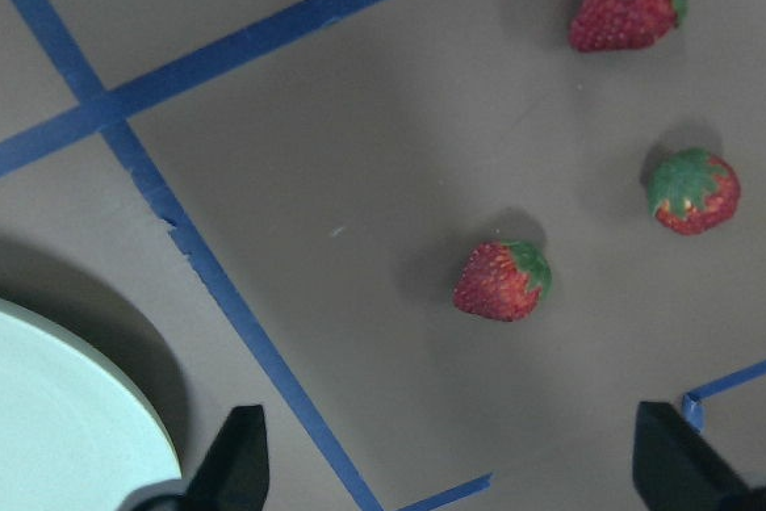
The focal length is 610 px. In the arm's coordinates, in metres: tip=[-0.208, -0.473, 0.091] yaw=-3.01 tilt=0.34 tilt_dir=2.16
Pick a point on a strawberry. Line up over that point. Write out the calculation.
Strawberry: at (633, 3)
Where the gripper would land: (402, 253)
Error right in the image ≈ 0.067 m
Error up in the image ≈ 0.091 m
Image right, in the arm's axes = (cos(yaw), sin(yaw)) = (cos(-3.01), sin(-3.01)) = (-0.991, -0.131)
Image up, in the arm's axes = (-sin(yaw), cos(yaw)) = (0.131, -0.991)
Move = error right * image right + error up * image up = 0.067 * (-0.991, -0.131) + 0.091 * (0.131, -0.991) = (-0.054, -0.099) m
Target = tip + move = (-0.208, -0.473) + (-0.054, -0.099) = (-0.262, -0.572) m
Length of the move = sqrt((-0.054)^2 + (-0.099)^2) = 0.113 m
Lined up already (within 0.02 m)? 0.113 >= 0.02, so no
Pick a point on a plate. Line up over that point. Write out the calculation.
Plate: at (70, 436)
Where the gripper would land: (402, 253)
Error right in the image ≈ -0.139 m
Error up in the image ≈ -0.065 m
Image right, in the arm's axes = (cos(yaw), sin(yaw)) = (cos(-3.01), sin(-3.01)) = (-0.991, -0.131)
Image up, in the arm's axes = (-sin(yaw), cos(yaw)) = (0.131, -0.991)
Move = error right * image right + error up * image up = -0.139 * (-0.991, -0.131) + (-0.065) * (0.131, -0.991) = (0.129, 0.083) m
Target = tip + move = (-0.208, -0.473) + (0.129, 0.083) = (-0.079, -0.390) m
Length of the move = sqrt(0.129^2 + 0.083^2) = 0.153 m
Lined up already (within 0.02 m)? 0.153 >= 0.02, so no
